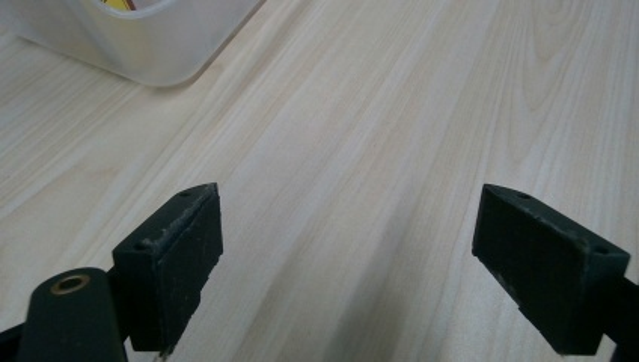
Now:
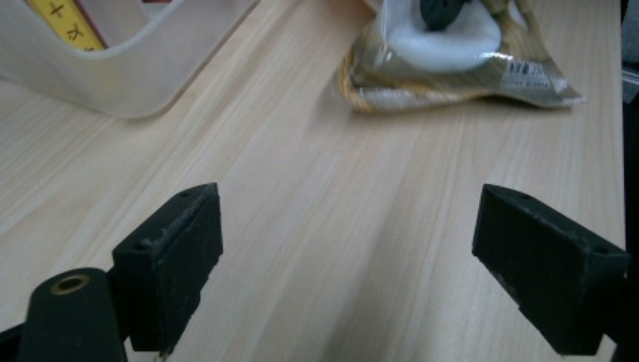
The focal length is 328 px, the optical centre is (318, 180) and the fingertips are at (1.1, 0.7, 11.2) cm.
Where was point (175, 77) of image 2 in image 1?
[203, 47]
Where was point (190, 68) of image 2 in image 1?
[218, 39]
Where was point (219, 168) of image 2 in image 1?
[246, 139]
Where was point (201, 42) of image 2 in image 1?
[230, 12]
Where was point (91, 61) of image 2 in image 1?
[121, 20]
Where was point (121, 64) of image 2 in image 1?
[151, 27]
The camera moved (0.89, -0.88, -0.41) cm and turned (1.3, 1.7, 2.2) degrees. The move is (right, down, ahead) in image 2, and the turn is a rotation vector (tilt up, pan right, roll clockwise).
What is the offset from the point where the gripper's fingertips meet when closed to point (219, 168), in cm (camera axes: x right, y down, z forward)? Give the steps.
In image 1: (246, 139)
Lens distortion: small
Corrected for the turn = (246, 139) rotated by (-1.3, -1.7, -2.2) degrees = (235, 149)
Shift in y = 149 - 168 = -19 px
Pixels from centre = 149 - 180 = -31 px
Depth = (focal length · move down - pixels from centre · move ahead) / shift = (328 · (-0.88) - (-31) · (-0.41)) / (-19) = (-288.64 - 12.71) / (-19) = -301.35 / (-19) = 15.9 cm
Right of the camera = (x - centre x) · depth / focal length = (219 - 318) · 15.9 / 328 = -4.8 cm
Down from the camera = (y - centre y) · depth / focal length = (168 - 180) · 15.9 / 328 = -0.6 cm
Offset = (right, down, depth) - fingertips = (-4.8, -0.6, 15.9) - (1.1, 0.7, 11.2) = (-5.9, -1.3, 4.7) cm
Between the fingers? no
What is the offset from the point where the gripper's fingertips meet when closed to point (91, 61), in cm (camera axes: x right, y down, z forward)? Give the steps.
In image 1: (121, 20)
Lens distortion: small
Corrected for the turn = (121, 20) rotated by (-1.3, -1.7, -2.2) degrees = (104, 34)
Shift in y = 34 - 61 = -27 px
Pixels from centre = 34 - 180 = -146 px
Depth = (focal length · move down - pixels from centre · move ahead) / shift = (328 · (-0.88) - (-146) · (-0.41)) / (-27) = (-288.64 - 59.86) / (-27) = -348.5 / (-27) = 12.9 cm
Right of the camera ≈ -9.1 cm
Down from the camera ≈ -4.8 cm
Offset = (right, down, depth) - fingertips = (-9.1, -4.8, 12.9) - (1.1, 0.7, 11.2) = (-10.2, -5.5, 1.7) cm
Between the fingers? no
